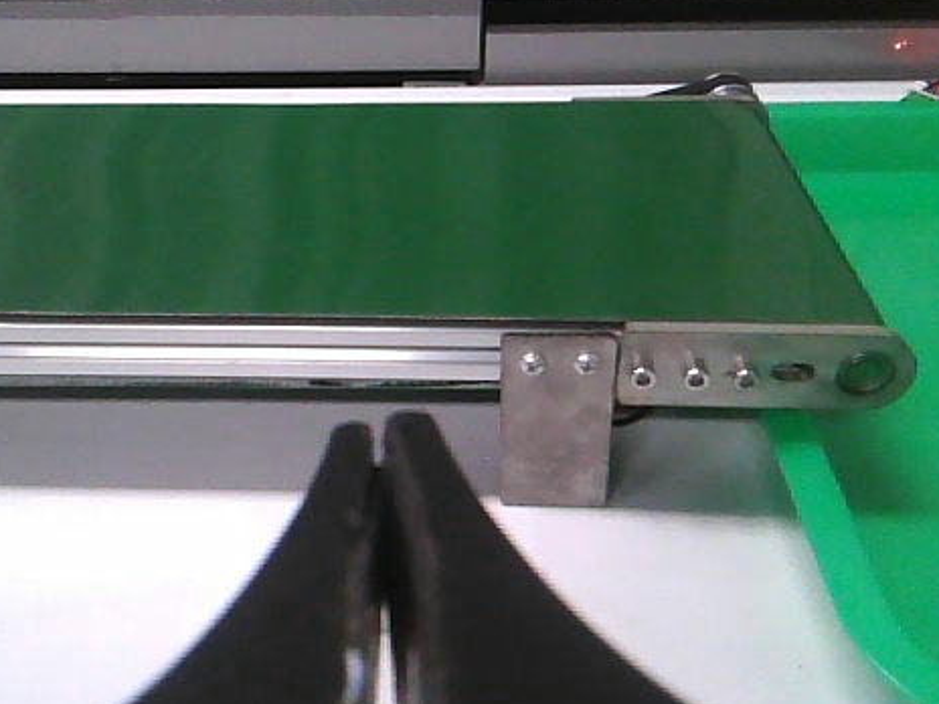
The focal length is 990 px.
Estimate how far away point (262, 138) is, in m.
0.40
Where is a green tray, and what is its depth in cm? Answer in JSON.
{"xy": [917, 429], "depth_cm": 34.0}
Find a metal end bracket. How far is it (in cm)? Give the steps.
Pixel: (563, 413)
Opposite edges: (500, 419), (612, 419)
Apparent size = 612 - 500 = 112 px
Real size ≈ 3.3 cm
Depth = focal length · real size / apparent size = 990 · 3.3 / 112 = 29.2 cm
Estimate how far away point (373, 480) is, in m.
0.10
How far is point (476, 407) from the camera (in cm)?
36.3
